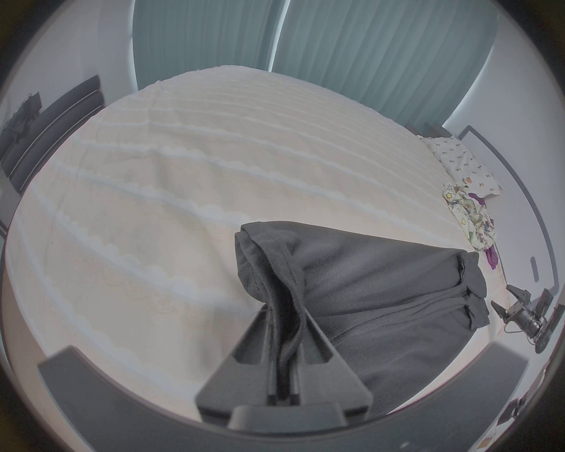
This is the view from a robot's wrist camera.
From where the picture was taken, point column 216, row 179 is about 16.4 cm away.
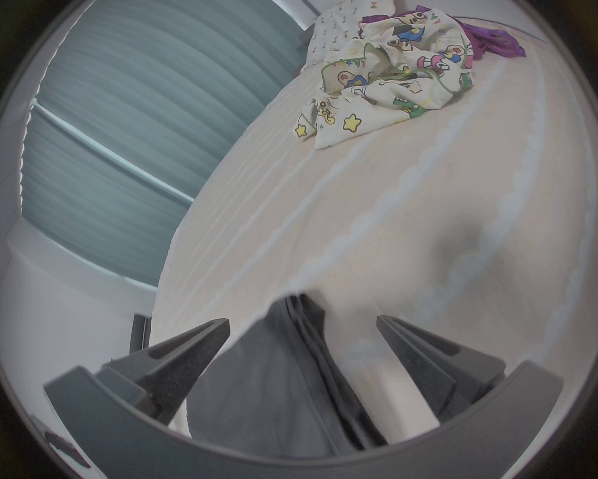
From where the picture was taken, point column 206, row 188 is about 83.5 cm away.
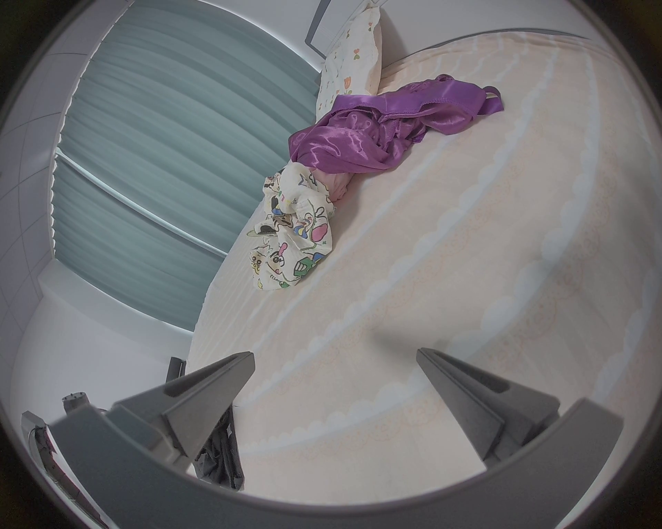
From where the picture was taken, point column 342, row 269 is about 20.0 cm away.
